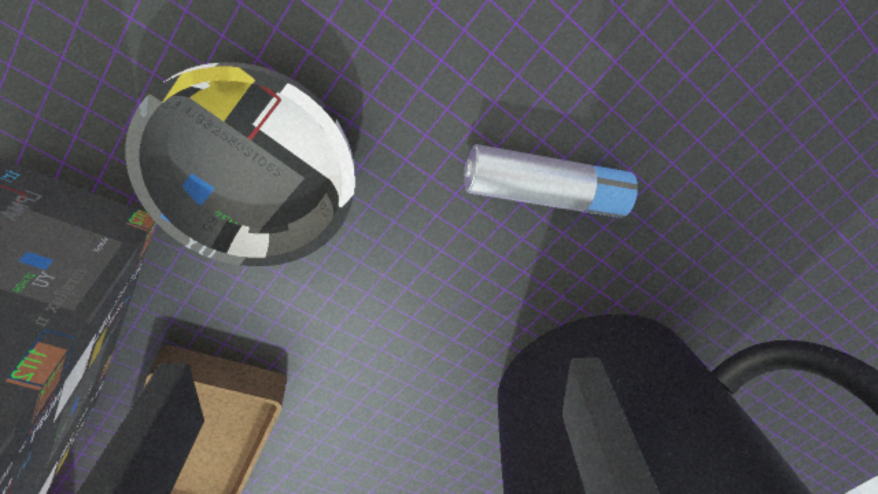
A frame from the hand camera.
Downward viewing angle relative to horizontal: 56°
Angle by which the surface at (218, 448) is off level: 0°
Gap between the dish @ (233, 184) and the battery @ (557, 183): 32mm
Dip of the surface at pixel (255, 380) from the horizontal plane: 90°
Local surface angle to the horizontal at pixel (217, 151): 0°
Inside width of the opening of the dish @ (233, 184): 52mm
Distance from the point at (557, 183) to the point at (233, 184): 94mm
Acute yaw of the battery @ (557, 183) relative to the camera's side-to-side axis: 13°
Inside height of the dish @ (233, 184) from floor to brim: 11mm
